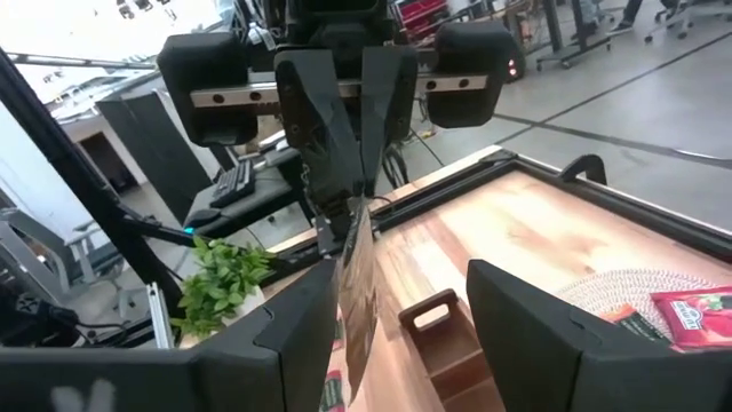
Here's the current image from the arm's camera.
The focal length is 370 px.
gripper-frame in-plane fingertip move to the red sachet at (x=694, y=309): 28.5 cm to the right, then 14.8 cm down
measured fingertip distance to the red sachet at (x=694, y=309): 37.1 cm
